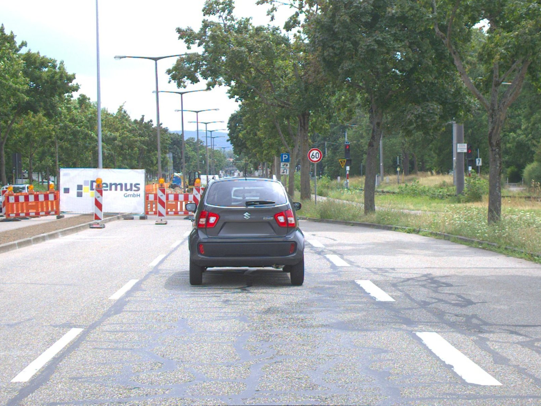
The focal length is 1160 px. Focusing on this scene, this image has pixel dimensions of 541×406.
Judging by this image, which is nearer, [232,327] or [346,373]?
[346,373]

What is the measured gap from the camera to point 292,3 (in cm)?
5096

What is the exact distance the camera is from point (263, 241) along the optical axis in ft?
51.2

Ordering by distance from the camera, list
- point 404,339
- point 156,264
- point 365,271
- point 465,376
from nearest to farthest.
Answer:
point 465,376, point 404,339, point 365,271, point 156,264

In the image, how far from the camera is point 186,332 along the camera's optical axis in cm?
1163

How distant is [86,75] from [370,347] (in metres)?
62.9

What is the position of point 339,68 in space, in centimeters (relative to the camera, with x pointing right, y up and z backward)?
(235, 451, -3908)

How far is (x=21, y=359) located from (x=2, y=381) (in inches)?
40.3

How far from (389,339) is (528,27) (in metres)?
18.2

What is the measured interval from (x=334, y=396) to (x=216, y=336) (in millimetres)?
3319

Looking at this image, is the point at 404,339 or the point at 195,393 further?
the point at 404,339

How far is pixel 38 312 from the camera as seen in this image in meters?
13.3

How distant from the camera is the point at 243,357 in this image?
998 centimetres

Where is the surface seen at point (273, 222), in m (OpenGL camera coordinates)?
(0.03, -0.26, -15.61)

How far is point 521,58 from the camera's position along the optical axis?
26.4 m

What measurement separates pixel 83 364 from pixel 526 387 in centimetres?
357

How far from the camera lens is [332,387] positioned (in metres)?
8.54

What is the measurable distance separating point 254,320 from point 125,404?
5.02m

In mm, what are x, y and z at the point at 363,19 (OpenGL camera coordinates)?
(3216, 6269, -39809)

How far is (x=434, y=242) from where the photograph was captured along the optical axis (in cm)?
2841

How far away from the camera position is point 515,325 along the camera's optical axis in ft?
40.7

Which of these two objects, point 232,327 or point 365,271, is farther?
point 365,271

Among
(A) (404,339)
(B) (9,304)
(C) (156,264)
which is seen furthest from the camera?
(C) (156,264)
